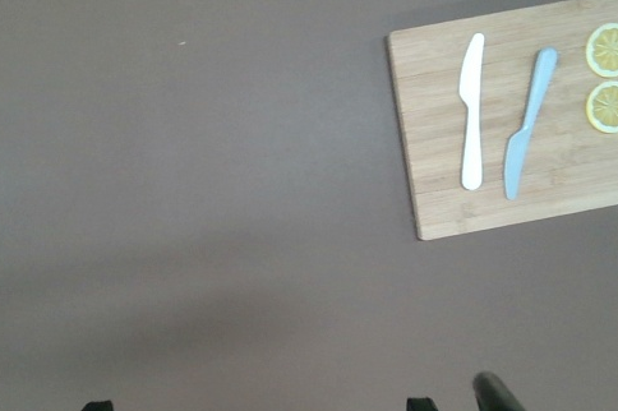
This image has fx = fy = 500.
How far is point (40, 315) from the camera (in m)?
0.575
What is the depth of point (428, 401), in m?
0.140
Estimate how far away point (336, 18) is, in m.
0.550
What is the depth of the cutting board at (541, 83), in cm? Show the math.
Actual size ≈ 23.4 cm
Edges: (529, 8), (564, 213)
Size in pixels = sqrt((564 - 529)^2 + (213 - 8)^2) = 208 px
Distance = focal length * actual size / size in pixels = 500 * 23.4 / 208 = 56.2 cm
